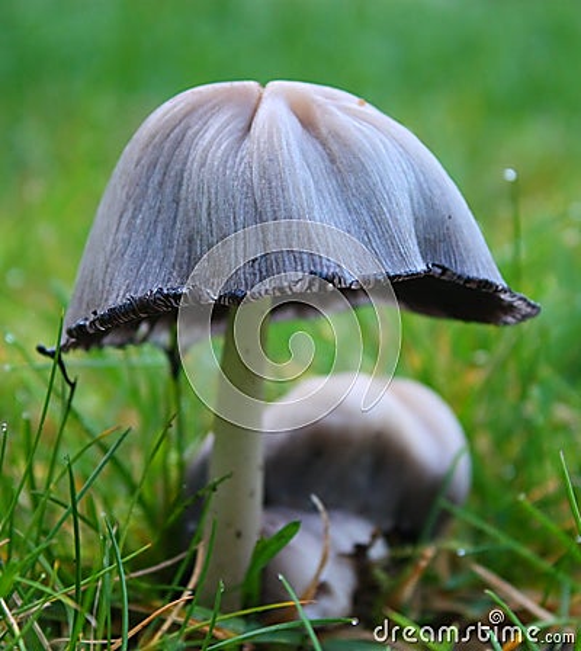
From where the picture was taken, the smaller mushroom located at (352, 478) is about 21.4 centimeters away.
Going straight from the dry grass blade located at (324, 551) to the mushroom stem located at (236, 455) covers 1.7 centimeters.
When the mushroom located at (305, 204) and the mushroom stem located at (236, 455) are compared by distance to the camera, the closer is the mushroom.
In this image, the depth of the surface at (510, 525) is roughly 21.7 centimeters.
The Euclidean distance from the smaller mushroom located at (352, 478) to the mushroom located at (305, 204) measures 6.5 centimeters.
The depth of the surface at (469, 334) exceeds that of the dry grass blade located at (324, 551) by 6.5 centimeters.
